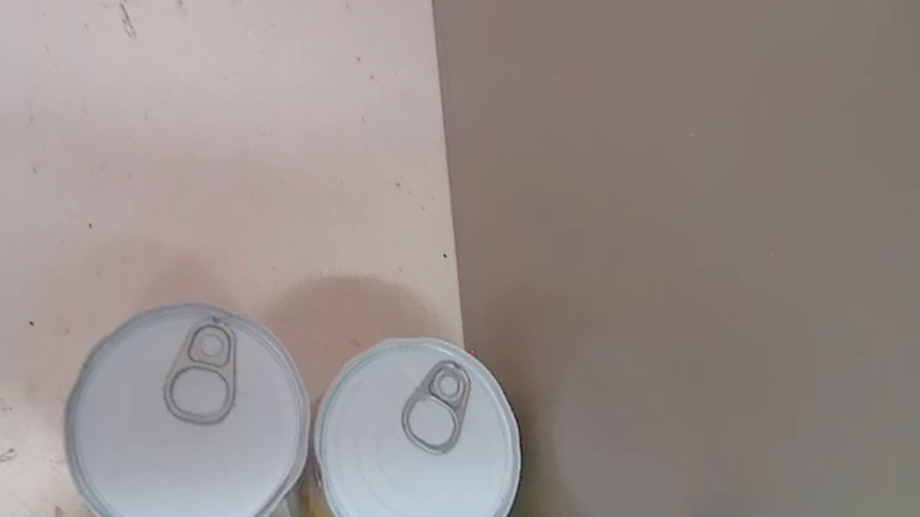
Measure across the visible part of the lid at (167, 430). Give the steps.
Real size ≈ 7.4 cm
Edges: (67, 452), (306, 400)
Apparent size = √((306 − 67)² + (452 − 400)²) = 245 px
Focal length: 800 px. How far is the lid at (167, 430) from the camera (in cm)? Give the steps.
Distance from the camera = focal length × real size / apparent size = 800 × 7.4 / 245 = 24.2 cm
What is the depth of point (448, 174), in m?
0.387
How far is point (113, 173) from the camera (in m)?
0.332
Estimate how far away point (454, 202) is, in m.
0.382
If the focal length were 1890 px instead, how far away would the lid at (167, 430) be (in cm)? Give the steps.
Distance from the camera = focal length × real size / apparent size = 1890 × 7.4 / 245 = 57.1 cm
